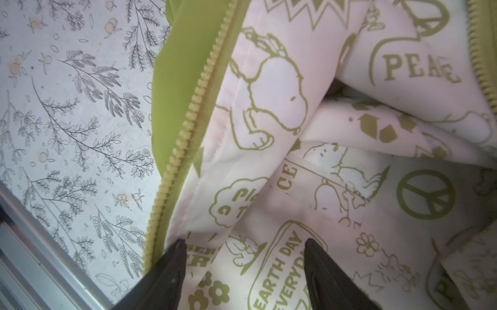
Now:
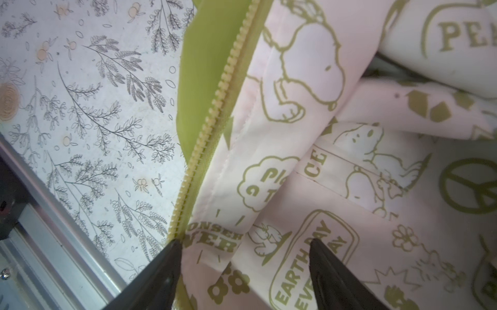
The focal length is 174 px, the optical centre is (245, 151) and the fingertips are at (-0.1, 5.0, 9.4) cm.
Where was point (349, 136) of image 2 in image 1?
[317, 150]
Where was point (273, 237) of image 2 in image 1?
[250, 248]
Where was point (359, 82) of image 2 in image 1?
[319, 106]
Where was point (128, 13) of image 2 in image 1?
[105, 28]
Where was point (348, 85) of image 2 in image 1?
[310, 112]
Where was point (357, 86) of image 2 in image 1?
[318, 110]
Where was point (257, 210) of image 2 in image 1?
[229, 226]
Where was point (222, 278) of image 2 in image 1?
[202, 291]
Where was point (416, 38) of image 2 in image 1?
[365, 68]
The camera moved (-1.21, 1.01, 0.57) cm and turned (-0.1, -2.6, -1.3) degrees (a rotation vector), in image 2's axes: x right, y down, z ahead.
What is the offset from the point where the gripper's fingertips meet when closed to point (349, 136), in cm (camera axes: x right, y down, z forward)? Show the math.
Same point in image 1: (317, 150)
Lens distortion: small
Corrected for the turn = (317, 150) rotated by (0.1, 2.6, 1.3) degrees = (326, 151)
Disparity in x = 326 - 349 = -23 px
Pixels from centre = 326 - 245 = 81 px
Depth = (focal length * move right - pixels from centre * move ahead) / disparity = (174 * (-1.21) - 81 * 0.57) / (-23) = (-210.54 - 46.17) / (-23) = -256.71 / (-23) = 11.2 cm
Right of the camera = (x - centre x) * depth / focal length = (349 - 245) * 11.2 / 174 = 6.7 cm
Down from the camera = (y - centre y) * depth / focal length = (136 - 151) * 11.2 / 174 = -1.0 cm
Offset = (right, down, depth) - fingertips = (6.7, -1.0, 11.2) - (-0.1, 5.0, 9.4) = (6.8, -6.0, 1.8) cm
Between the fingers? no
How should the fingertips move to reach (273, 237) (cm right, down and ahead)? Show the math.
Same point in image 1: (250, 248)
Lens distortion: small
Corrected for the turn = (250, 248) rotated by (0.1, 2.6, 1.3) degrees = (256, 248)
Disparity in x = 256 - 273 = -17 px
Pixels from centre = 256 - 245 = 11 px
Depth = (focal length * move right - pixels from centre * move ahead) / disparity = (174 * (-1.21) - 11 * 0.57) / (-17) = (-210.54 - 6.27) / (-17) = -216.81 / (-17) = 12.8 cm
Right of the camera ~ 2.0 cm
Down from the camera ~ 5.9 cm
Offset = (right, down, depth) - fingertips = (2.0, 5.9, 12.8) - (-0.1, 5.0, 9.4) = (2.1, 0.9, 3.4) cm
Between the fingers? no
